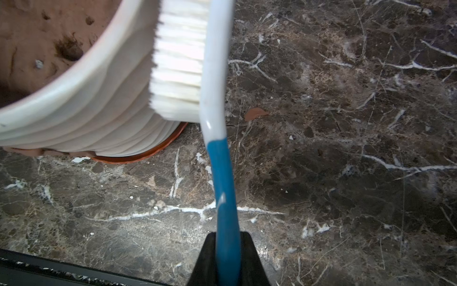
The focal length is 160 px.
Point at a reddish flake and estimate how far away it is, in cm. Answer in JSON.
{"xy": [255, 114], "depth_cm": 25.9}
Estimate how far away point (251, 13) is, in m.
0.28
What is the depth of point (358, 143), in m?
0.26
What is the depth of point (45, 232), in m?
0.23
